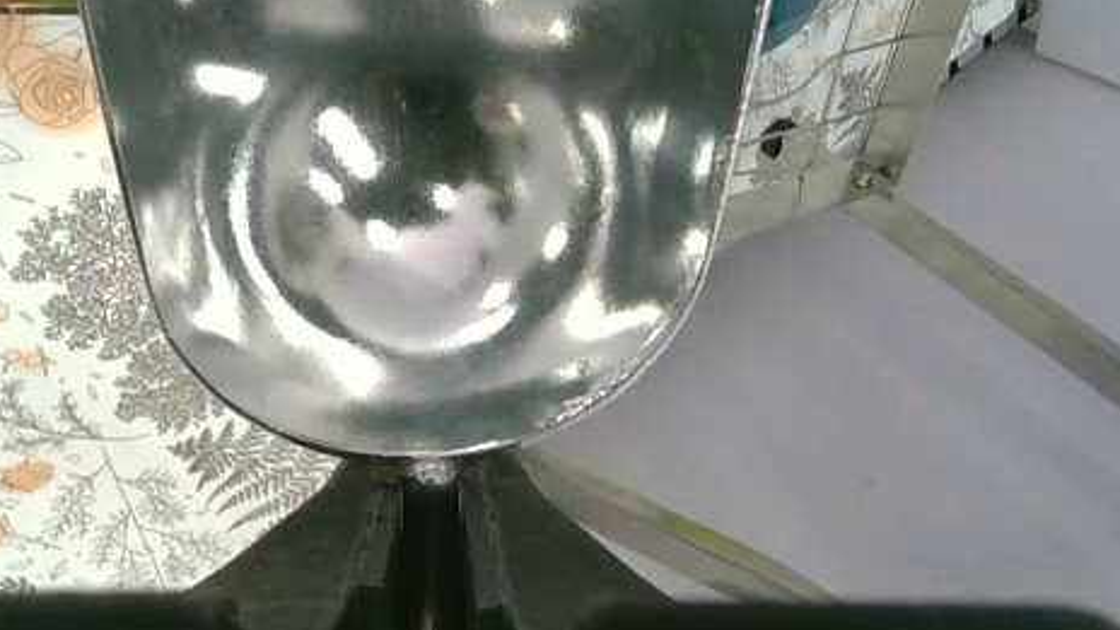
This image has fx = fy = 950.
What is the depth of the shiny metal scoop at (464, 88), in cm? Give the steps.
Actual size ≈ 6.4 cm
Endpoints: (102, 88), (744, 88)
Size in pixels = 744 - 102 = 642 px
Distance from the camera = focal length * actual size / size in pixels = 950 * 6.4 / 642 = 9.5 cm
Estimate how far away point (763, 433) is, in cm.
55.7
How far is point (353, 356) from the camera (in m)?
0.103
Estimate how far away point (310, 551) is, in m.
0.089
